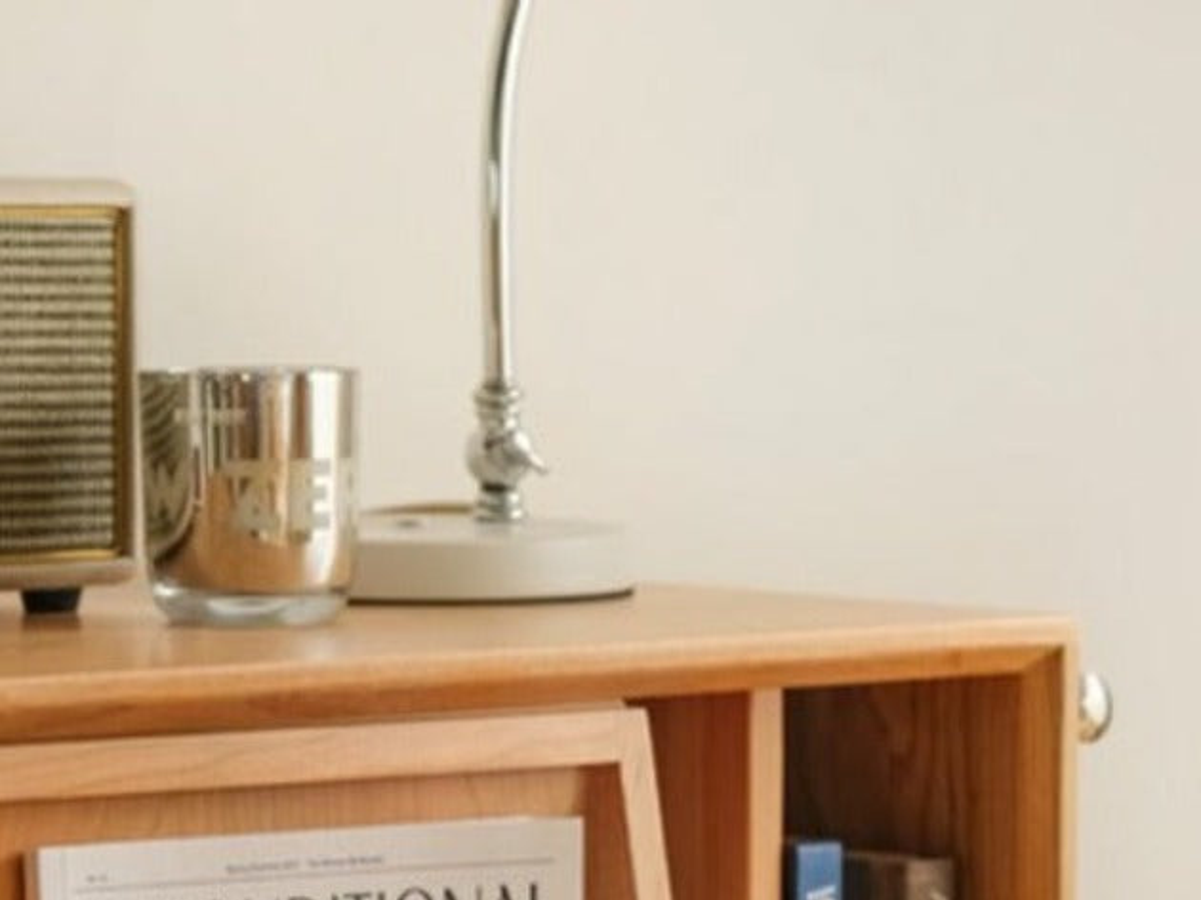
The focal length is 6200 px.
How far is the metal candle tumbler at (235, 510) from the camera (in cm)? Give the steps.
Opposite edges: (248, 367), (248, 623)
Real size ≈ 8.3 cm
Apparent size = 623 − 367 = 256 px
Depth = focal length × real size ÷ apparent size = 6200 × 8.3 ÷ 256 = 201.0 cm
